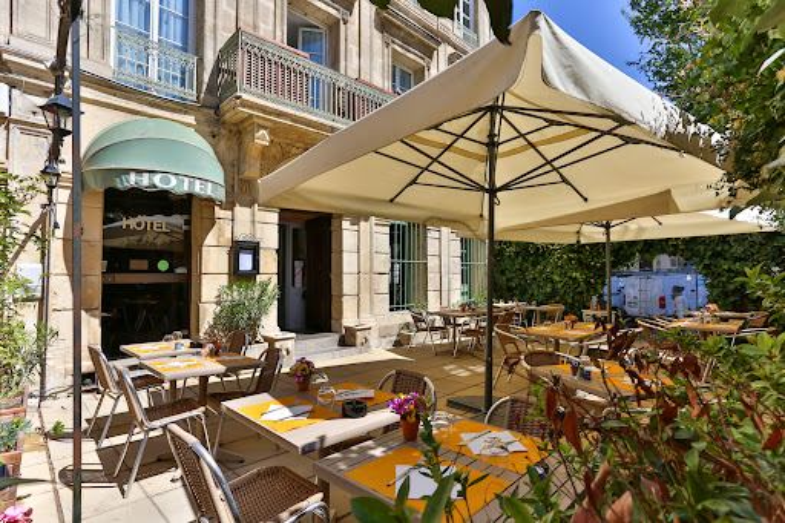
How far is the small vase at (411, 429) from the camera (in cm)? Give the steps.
Edges: (409, 417), (409, 442)
Actual size ≈ 14.0 cm
Size in pixels = 442 - 417 = 25 px
Focal length ≈ 430 px
Distance = focal length * actual size / size in pixels = 430 * 14.0 / 25 = 240.8 cm
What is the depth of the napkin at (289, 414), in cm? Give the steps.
Edges: (261, 416), (311, 411)
Actual size ≈ 33.3 cm
Size in pixels = sqrt((311 - 261)^2 + (416 - 411)^2) = 50 px
Distance = focal length * actual size / size in pixels = 430 * 33.3 / 50 = 286.4 cm
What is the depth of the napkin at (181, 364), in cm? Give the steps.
Edges: (163, 365), (198, 363)
Actual size ≈ 36.2 cm
Size in pixels = sqrt((198 - 163)^2 + (365 - 363)^2) = 35 px
Distance = focal length * actual size / size in pixels = 430 * 36.2 / 35 = 444.7 cm
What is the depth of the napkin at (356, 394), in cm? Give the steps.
Edges: (333, 396), (374, 393)
Actual size ≈ 31.5 cm
Size in pixels = sqrt((374 - 333)^2 + (396 - 393)^2) = 41 px
Distance = focal length * actual size / size in pixels = 430 * 31.5 / 41 = 330.4 cm
